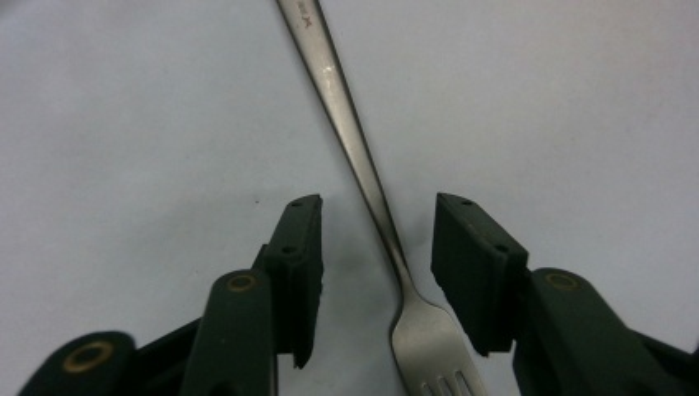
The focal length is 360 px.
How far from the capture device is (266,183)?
0.378ft

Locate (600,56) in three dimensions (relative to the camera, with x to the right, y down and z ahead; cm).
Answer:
(8.8, -4.9, 12.4)

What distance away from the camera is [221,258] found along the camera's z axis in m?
0.114

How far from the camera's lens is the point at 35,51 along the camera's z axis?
4.27 inches

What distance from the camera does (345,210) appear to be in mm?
117

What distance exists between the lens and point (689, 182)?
0.128 metres

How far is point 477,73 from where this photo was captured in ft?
0.394

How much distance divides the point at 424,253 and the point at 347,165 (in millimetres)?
39

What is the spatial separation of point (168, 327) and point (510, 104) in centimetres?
13.4

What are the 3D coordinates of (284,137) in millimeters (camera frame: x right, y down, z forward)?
(-21, -20, 115)

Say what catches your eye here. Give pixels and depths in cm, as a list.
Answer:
- fork [375, 198]: 11.7 cm

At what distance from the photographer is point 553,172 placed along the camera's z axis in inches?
4.85

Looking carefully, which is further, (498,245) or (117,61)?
(117,61)

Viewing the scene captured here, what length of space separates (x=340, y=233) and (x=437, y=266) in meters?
0.033

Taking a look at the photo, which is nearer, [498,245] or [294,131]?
[498,245]

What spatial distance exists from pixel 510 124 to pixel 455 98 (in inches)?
0.83

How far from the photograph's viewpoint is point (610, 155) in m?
0.125
